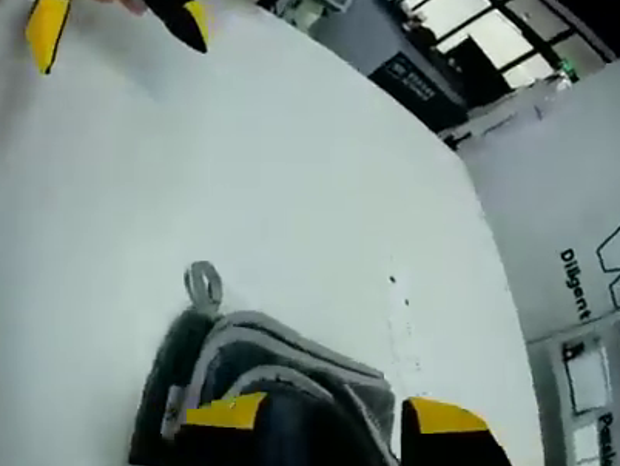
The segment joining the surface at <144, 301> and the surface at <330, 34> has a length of 271 centimeters.
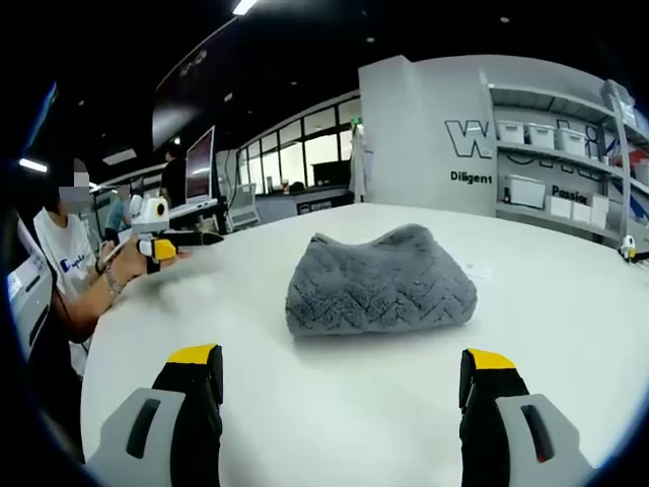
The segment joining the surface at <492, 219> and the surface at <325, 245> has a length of 78 centimeters.
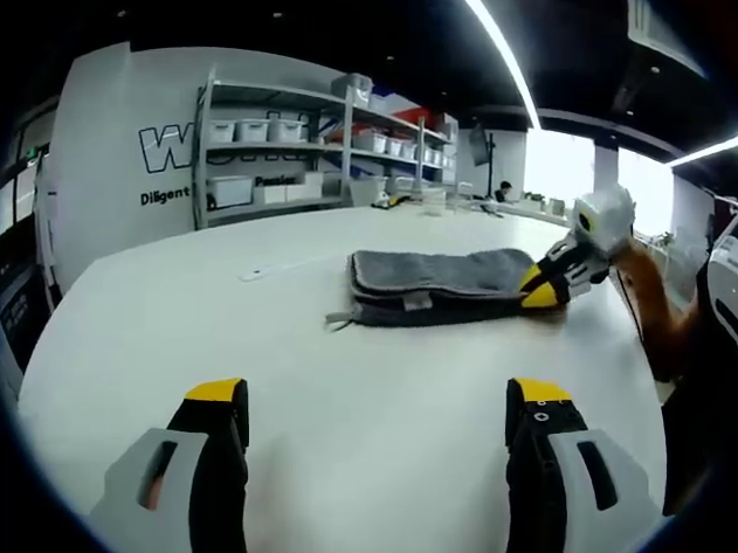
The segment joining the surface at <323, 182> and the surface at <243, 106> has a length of 133 centimeters.
